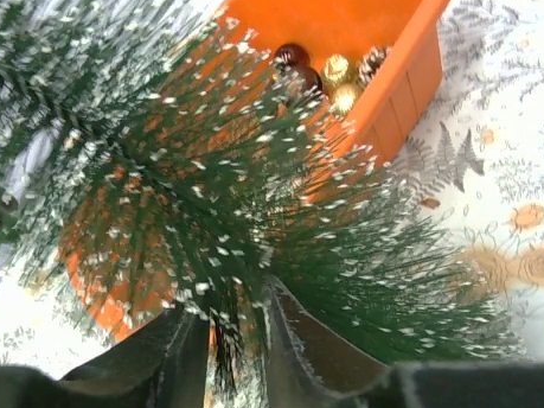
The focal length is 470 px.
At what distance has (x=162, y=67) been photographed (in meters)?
0.117

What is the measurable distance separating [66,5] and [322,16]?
1.393 ft

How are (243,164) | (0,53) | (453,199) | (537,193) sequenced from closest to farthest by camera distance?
(0,53) → (243,164) → (537,193) → (453,199)

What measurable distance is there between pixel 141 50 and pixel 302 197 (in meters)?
0.064

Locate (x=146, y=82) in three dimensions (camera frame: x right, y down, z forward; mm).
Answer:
(-31, -30, 115)

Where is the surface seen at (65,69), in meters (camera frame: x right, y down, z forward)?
(-0.047, -0.031, 0.105)

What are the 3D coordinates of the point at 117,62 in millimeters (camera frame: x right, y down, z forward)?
(-37, -34, 111)

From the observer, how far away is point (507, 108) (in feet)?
1.299

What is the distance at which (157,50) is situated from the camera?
0.382 feet

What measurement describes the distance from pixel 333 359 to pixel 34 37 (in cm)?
9.3

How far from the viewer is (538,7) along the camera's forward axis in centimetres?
43.2

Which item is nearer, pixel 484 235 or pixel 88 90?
pixel 88 90

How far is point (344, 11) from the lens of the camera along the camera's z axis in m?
0.465

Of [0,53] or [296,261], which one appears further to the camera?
[296,261]

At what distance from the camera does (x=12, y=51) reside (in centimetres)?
9.9

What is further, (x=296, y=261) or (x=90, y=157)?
(x=296, y=261)

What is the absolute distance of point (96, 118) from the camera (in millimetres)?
109

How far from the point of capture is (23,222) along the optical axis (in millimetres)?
104

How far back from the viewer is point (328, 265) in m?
0.149

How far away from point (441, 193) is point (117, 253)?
329mm

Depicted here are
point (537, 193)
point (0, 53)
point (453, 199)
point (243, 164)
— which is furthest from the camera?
point (453, 199)

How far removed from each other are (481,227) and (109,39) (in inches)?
12.55

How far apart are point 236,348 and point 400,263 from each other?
0.070 metres
